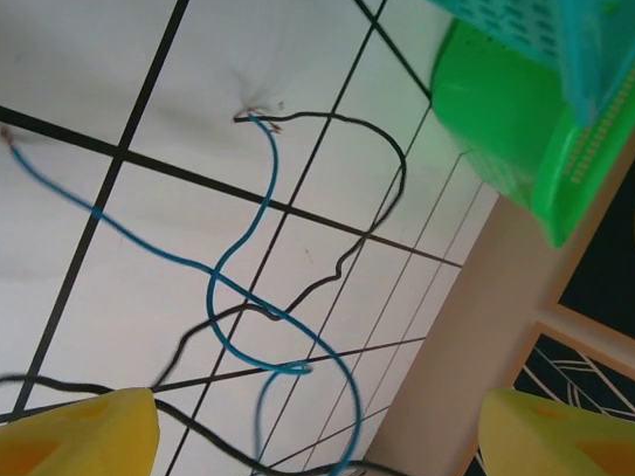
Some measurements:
Pixel (495,422) — depth? -> 8.7 centimeters.
Pixel (220,317) — depth? -> 22.9 centimeters.
Can you tell me which is farther away, pixel (634,269) or pixel (259,395)? -> Pixel (634,269).
Out of pixel (430,383) and pixel (152,383), which one is the farther away? -> Pixel (430,383).
Work out how far pixel (353,416) is from the camera's viewpoint. -> 48.6 centimeters.
Calculate the distance from pixel (430,383) to pixel (220,317). -> 47.4 centimeters.
